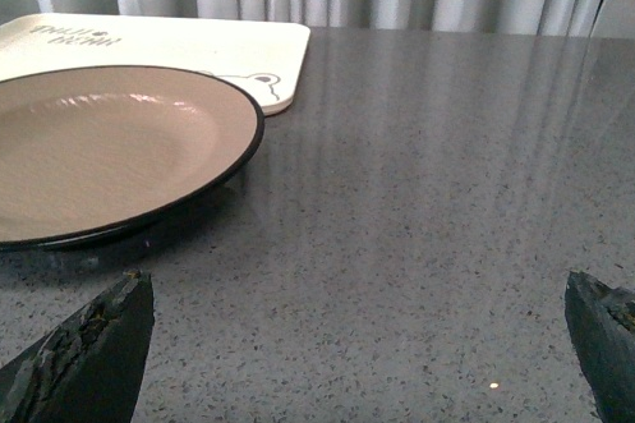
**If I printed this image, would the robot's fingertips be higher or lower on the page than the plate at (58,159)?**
lower

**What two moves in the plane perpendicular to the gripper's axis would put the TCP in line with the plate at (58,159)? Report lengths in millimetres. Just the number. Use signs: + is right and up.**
-172, -89

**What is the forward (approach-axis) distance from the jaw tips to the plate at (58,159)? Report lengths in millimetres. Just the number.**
216

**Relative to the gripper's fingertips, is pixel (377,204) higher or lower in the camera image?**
higher

